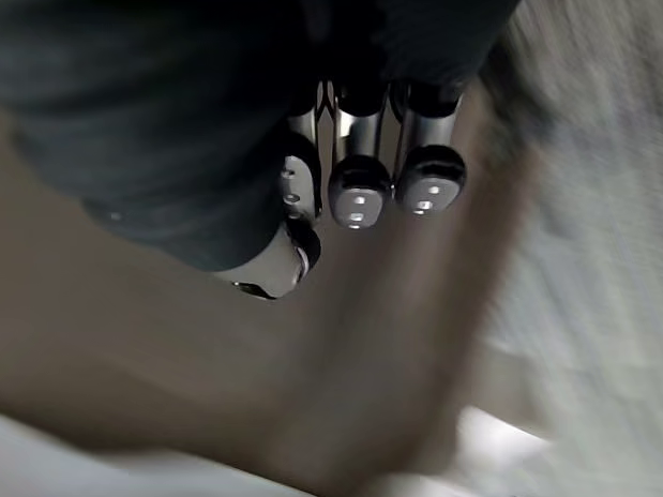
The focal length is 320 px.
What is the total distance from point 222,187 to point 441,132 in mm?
60

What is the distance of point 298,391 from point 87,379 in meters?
0.14

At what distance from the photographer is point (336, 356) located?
192mm

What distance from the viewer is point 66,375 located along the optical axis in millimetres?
201

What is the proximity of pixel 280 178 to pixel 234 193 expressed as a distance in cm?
1.6

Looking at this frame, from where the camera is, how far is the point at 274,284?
106 millimetres

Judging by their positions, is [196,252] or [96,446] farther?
[96,446]

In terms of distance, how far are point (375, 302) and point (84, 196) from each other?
160 mm

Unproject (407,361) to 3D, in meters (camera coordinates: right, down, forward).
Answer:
(0.046, 0.068, 0.193)

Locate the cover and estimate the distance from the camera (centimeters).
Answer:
(100, 465), 20.3 centimeters

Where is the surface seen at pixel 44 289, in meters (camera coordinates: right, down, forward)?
(-0.187, 0.027, 0.205)

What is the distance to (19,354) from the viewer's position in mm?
195

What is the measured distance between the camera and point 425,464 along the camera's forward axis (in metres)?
0.18

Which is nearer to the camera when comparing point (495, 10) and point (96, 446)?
point (495, 10)

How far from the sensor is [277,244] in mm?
96

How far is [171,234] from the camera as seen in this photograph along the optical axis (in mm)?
76

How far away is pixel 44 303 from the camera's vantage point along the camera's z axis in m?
0.20

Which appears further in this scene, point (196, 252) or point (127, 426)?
point (127, 426)
